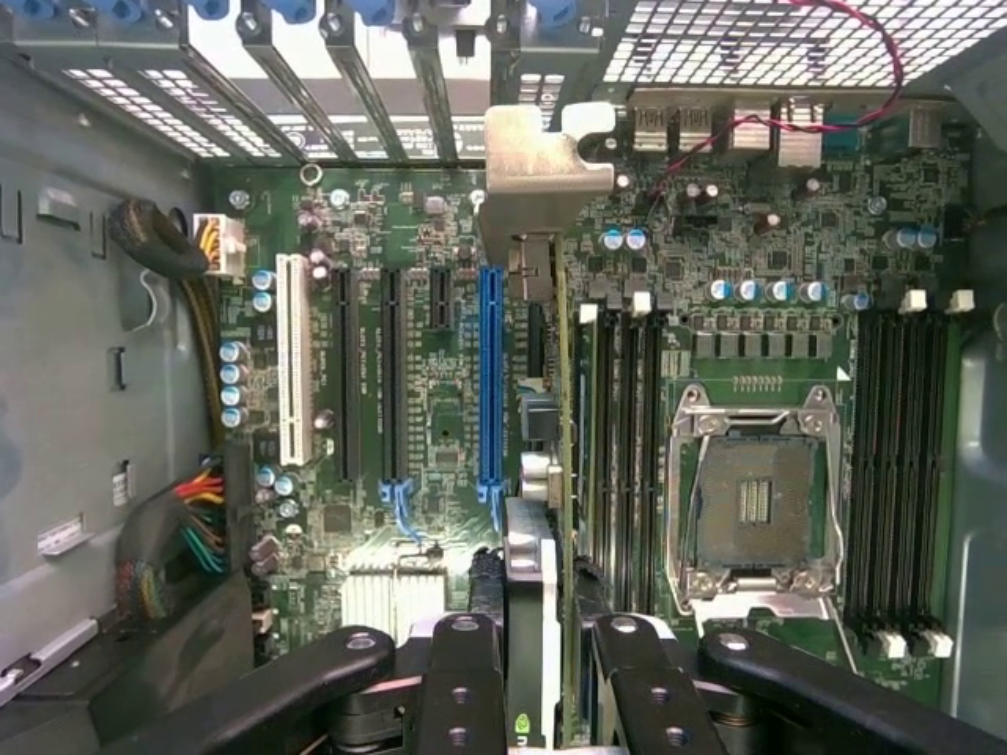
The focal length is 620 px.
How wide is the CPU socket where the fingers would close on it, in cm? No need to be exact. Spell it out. Seven centimetres
